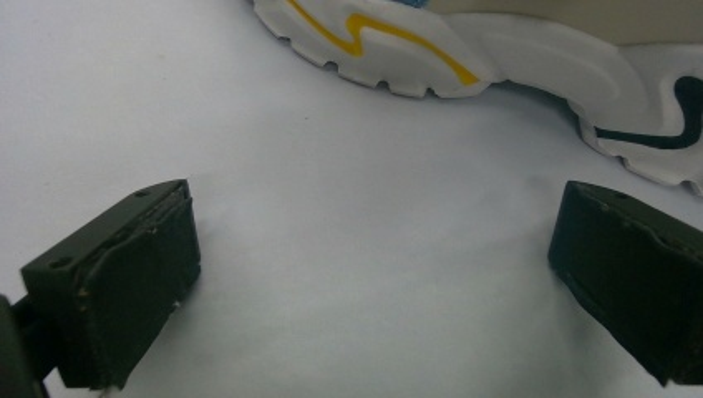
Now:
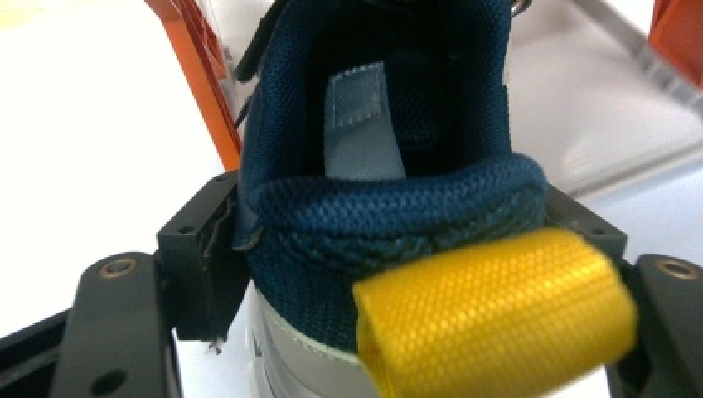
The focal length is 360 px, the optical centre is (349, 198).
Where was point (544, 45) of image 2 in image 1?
out of view
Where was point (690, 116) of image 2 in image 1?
out of view
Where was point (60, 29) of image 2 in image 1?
out of view
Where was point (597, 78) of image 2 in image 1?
out of view
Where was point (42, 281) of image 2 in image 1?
out of view
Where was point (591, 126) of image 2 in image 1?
out of view
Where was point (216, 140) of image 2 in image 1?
out of view
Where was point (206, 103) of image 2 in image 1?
out of view
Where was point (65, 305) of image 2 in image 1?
out of view
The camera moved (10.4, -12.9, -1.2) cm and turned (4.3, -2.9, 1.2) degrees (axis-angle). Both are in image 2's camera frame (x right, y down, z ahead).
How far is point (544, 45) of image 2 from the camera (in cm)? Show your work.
Match in image 1: out of view, so can't triangulate
Estimated depth: about 21.8 cm
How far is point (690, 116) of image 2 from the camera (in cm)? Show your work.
Match in image 1: out of view, so can't triangulate
Estimated depth: about 18.8 cm
